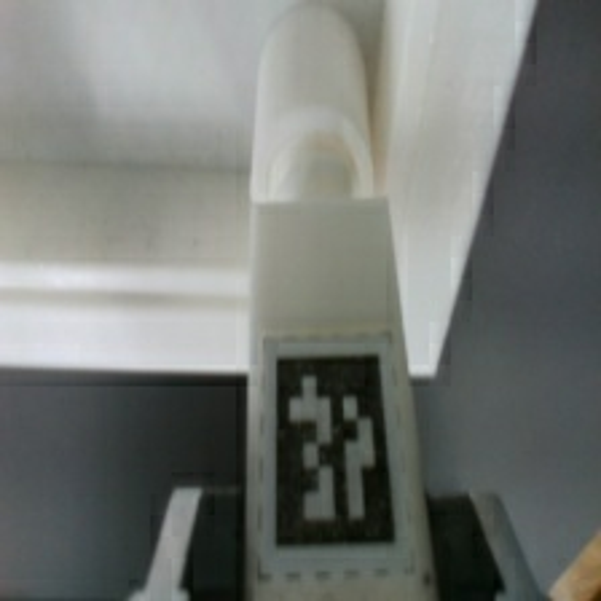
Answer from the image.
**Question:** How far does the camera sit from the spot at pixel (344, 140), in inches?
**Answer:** ~4.1 inches

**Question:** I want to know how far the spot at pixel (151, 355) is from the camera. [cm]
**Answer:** ~14.4 centimeters

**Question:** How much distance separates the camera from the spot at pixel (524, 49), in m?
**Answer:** ~0.127 meters

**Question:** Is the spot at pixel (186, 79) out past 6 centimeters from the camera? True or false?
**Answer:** true

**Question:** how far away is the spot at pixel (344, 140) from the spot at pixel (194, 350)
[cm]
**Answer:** ~7.0 centimeters

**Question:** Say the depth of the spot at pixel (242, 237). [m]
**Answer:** ~0.135 meters

